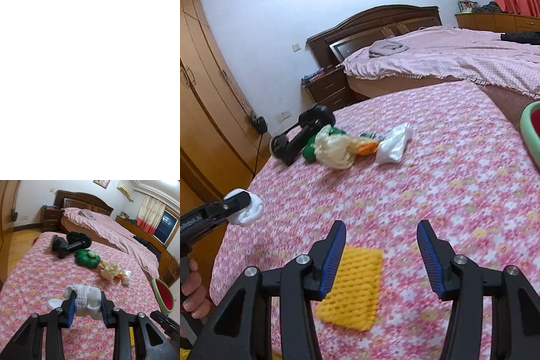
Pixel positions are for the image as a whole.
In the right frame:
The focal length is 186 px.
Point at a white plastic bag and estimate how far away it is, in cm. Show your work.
Location: (394, 146)
Edge pixels: (383, 139), (405, 148)
Size in the image = sqrt((405 - 383)**2 + (148 - 139)**2) = 24 px
Physical size ~ 3.3 cm
Depth = focal length * physical size / size in the image = 186 * 3.3 / 24 = 25.6 cm
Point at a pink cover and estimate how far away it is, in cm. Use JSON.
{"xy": [470, 59], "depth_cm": 66.2}
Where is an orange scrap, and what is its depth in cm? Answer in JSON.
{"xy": [367, 148], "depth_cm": 26.5}
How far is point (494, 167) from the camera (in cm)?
19.3
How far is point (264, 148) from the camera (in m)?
1.416
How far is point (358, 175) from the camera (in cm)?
26.7
